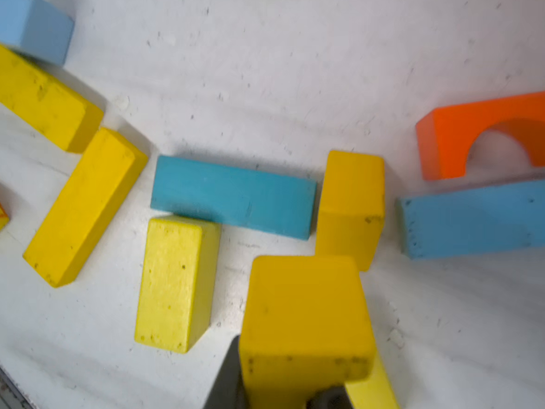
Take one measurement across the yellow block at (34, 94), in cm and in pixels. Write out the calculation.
Physical span ≈ 3.1 cm
Opposite edges: (19, 116), (48, 74)
Span in pixels = √((48 - 19)² + (116 - 74)²) = 51 px
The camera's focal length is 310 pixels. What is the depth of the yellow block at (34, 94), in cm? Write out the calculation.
Distance from the camera = focal length · physical span / span in pixels = 310 · 3.1 / 51 = 18.8 cm
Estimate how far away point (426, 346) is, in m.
0.16
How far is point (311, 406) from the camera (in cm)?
7.1
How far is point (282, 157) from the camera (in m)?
0.18
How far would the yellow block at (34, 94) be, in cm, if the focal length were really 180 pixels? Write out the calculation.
Distance from the camera = focal length · physical span / span in pixels = 180 · 3.1 / 51 = 10.9 cm
